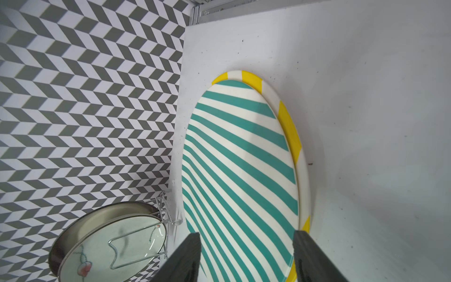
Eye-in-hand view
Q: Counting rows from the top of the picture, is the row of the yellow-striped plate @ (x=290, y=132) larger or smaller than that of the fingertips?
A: The row number is smaller for the yellow-striped plate @ (x=290, y=132).
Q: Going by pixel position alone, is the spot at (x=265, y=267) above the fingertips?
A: No.
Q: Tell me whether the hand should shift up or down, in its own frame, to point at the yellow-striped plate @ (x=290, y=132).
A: The gripper should go up.
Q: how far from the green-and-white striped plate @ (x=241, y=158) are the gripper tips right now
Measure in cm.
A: I'd put it at 8.1 cm.
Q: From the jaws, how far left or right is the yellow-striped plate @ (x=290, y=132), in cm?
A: For the yellow-striped plate @ (x=290, y=132): 4.1 cm right.
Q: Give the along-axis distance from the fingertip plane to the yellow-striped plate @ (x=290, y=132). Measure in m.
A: 0.052 m along the approach axis.
